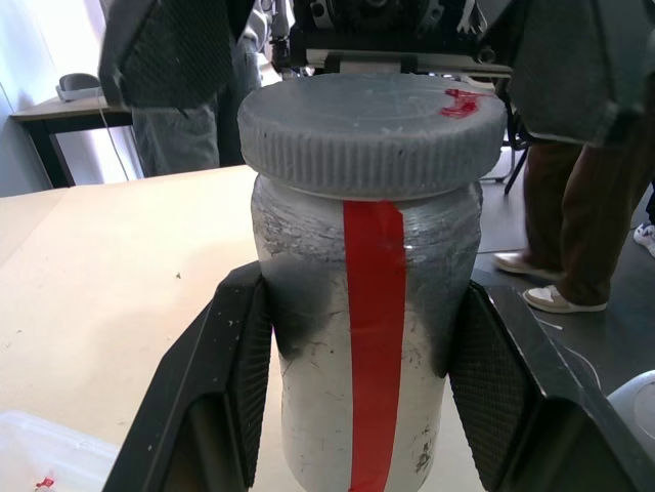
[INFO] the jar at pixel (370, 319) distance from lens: 0.070 meters
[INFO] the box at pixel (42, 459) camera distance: 0.220 meters
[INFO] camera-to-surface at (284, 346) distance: 0.087 meters
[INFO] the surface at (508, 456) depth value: 0.064 meters
